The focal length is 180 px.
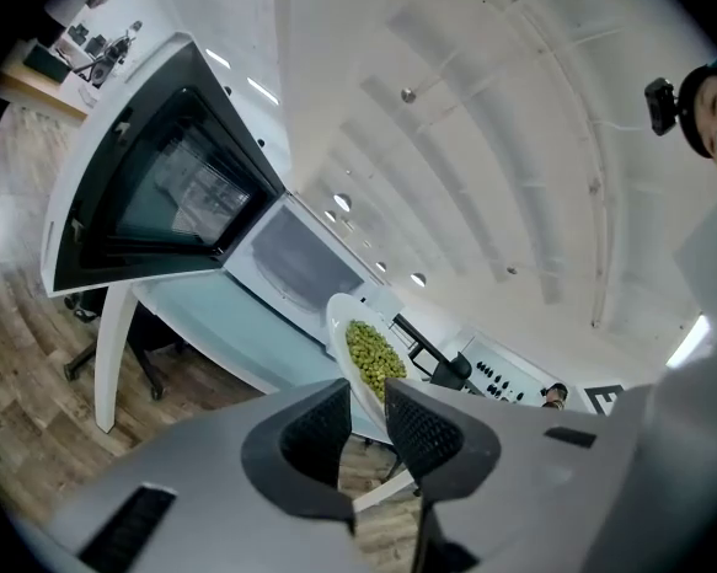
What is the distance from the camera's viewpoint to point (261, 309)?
0.437 m

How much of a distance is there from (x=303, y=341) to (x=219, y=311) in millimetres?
227

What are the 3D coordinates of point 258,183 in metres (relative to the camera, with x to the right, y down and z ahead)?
(-0.178, -0.182, 0.286)

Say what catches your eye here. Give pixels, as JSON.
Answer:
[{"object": "plate", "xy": [346, 324]}]

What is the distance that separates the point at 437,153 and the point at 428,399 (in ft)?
12.974

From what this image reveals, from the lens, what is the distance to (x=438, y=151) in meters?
2.763

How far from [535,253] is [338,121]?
4.990 meters

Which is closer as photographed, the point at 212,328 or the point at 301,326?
the point at 212,328

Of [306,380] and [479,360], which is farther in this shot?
[479,360]

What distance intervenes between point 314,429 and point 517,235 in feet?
13.904

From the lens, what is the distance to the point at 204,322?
0.254 meters

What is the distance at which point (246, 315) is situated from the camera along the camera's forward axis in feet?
1.205

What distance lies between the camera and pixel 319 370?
411 mm

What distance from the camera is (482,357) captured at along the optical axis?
463.9 cm

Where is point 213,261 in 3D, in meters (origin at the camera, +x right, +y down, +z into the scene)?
(-0.324, -0.057, 0.357)

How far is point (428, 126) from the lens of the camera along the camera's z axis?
2.436 meters

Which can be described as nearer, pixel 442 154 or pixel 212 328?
pixel 212 328

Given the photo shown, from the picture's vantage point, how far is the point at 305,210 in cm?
41.9
